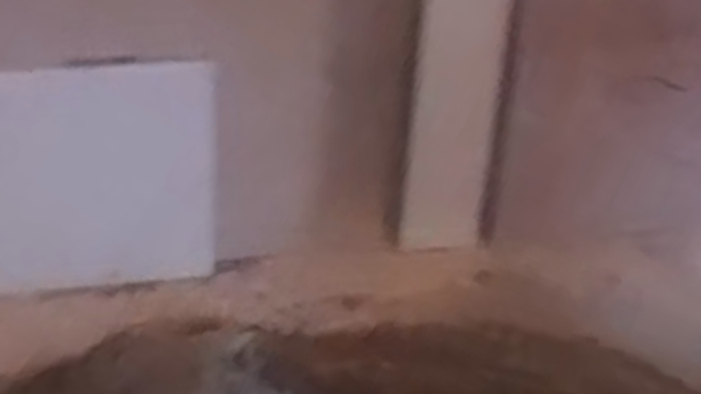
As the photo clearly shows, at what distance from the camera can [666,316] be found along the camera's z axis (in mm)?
1287

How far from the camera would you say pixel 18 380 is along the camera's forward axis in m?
1.14

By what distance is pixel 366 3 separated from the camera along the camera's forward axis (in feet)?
3.73

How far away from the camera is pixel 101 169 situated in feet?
3.68

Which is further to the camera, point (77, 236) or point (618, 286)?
point (618, 286)

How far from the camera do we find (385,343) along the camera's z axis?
3.960 feet

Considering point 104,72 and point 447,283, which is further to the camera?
point 447,283

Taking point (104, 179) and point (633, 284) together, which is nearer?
point (104, 179)

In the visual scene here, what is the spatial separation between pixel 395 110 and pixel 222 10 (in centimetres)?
23.7

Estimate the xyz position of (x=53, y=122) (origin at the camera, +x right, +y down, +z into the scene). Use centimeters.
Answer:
(-29.8, -7.6, 108.8)

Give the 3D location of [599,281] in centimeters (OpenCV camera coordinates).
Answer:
(28.6, 9.7, 126.7)

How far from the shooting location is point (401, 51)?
3.890ft

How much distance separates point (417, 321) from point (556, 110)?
0.915ft

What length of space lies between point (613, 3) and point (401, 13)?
0.21 meters

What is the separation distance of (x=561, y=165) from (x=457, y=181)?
118mm

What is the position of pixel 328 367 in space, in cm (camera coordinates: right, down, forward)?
(-2.4, 18.5, 117.9)

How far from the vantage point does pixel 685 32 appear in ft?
3.73

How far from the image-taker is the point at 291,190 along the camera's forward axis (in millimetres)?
1223

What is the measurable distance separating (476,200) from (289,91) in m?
0.26

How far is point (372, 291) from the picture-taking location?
4.036 ft

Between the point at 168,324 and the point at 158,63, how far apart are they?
11.26 inches
